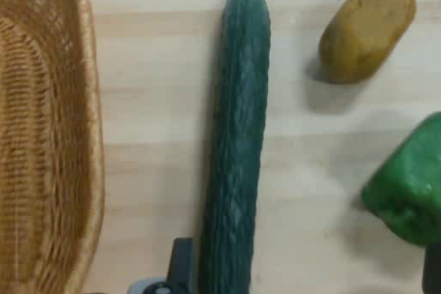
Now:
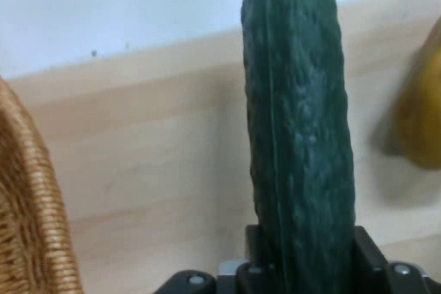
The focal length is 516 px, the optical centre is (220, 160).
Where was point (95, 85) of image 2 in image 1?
[123, 8]
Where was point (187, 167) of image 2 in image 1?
[177, 68]
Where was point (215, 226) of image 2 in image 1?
[190, 108]
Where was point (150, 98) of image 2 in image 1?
[159, 22]
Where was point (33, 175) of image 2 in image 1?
[83, 14]
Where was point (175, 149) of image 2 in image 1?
[171, 56]
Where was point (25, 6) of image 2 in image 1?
out of view
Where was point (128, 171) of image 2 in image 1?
[135, 65]
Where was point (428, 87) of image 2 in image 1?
[341, 18]
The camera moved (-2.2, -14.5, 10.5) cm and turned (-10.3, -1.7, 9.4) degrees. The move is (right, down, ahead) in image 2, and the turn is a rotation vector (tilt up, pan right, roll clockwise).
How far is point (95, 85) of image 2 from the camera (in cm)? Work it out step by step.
Match in image 1: (123, 8)
Lens distortion: small
With the camera's turn undone = (123, 8) rotated by (10.3, 1.7, -9.4) degrees = (100, -79)
Shift in y = -79 - 85 = -164 px
Pixels from centre = -79 - 160 = -239 px
Depth = (focal length * move down - pixels from centre * move ahead) / shift = (516 * (-14.5) - (-239) * 10.5) / (-164) = (-7482 - (-2509.5)) / (-164) = -4972.5 / (-164) = 30.3 cm
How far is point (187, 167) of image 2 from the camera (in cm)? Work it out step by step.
Match in image 1: (177, 68)
Lens distortion: small
With the camera's turn undone = (177, 68) rotated by (10.3, 1.7, -9.4) degrees = (168, -24)
Shift in y = -24 - 167 = -191 px
Pixels from centre = -24 - 160 = -184 px
Depth = (focal length * move down - pixels from centre * move ahead) / shift = (516 * (-14.5) - (-184) * 10.5) / (-191) = (-7482 - (-1932)) / (-191) = -5550 / (-191) = 29.1 cm
